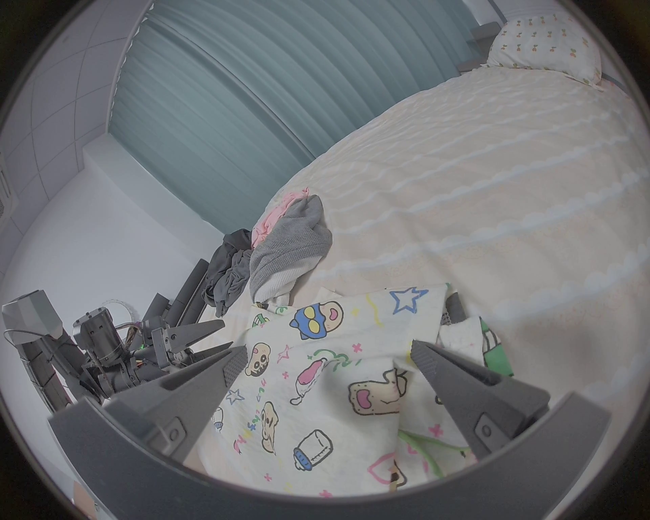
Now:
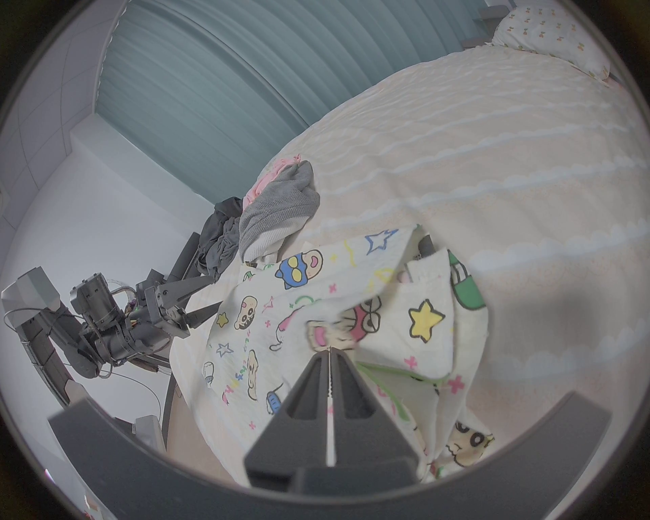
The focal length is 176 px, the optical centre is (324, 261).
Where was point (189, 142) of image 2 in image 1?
[199, 170]
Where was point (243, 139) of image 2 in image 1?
[252, 169]
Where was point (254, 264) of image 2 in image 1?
[265, 305]
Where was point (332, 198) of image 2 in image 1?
[345, 237]
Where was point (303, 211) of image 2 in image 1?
[315, 251]
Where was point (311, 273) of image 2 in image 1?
[330, 326]
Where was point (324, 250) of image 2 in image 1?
[343, 302]
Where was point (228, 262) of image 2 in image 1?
[236, 296]
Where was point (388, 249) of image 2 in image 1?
[420, 315]
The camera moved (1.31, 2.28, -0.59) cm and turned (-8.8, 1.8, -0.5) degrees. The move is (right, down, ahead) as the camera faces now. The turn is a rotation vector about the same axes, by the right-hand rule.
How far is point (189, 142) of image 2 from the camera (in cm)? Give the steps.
In image 1: (199, 170)
Lens distortion: too large to triangulate
Estimated depth: about 134.6 cm
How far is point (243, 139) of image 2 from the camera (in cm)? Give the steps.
In image 1: (252, 169)
Lens distortion: too large to triangulate
Estimated depth: about 133.4 cm
